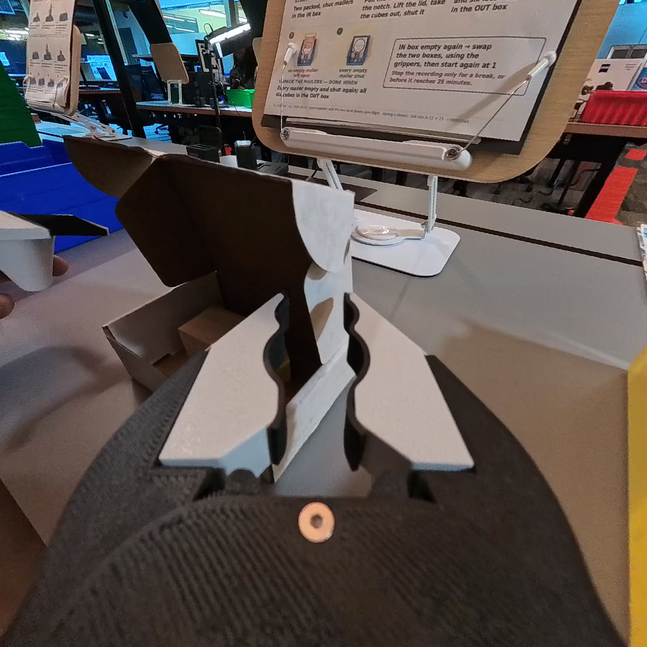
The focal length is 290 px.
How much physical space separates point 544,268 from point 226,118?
248.2 centimetres

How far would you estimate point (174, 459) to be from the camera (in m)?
0.063

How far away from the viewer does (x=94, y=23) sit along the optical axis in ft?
14.908

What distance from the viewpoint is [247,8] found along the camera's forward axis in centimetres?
157.6

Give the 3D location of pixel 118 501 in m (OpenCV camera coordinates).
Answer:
(-0.040, 0.034, 0.056)

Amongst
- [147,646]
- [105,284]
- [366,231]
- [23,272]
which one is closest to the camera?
[147,646]

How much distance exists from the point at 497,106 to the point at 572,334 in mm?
226

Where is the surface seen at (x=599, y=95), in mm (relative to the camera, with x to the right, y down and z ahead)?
(1129, -938, 1221)

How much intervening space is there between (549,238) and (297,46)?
453mm

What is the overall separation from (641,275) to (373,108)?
16.00 inches

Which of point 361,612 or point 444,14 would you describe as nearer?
point 361,612

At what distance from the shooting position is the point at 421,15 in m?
0.269

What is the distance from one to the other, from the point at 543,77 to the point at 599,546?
1.099ft

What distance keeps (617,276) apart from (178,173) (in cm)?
51.4

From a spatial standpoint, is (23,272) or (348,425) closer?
(348,425)

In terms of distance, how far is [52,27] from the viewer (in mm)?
856

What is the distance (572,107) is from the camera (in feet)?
0.799

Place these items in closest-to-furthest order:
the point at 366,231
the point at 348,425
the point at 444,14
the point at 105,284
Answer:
1. the point at 348,425
2. the point at 444,14
3. the point at 105,284
4. the point at 366,231

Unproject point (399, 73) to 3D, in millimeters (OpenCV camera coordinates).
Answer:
(73, -244, 284)

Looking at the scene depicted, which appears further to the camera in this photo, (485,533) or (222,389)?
(222,389)

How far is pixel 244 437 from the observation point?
0.221ft

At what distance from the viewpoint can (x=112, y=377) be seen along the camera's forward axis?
23.8 cm

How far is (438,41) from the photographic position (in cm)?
26.7
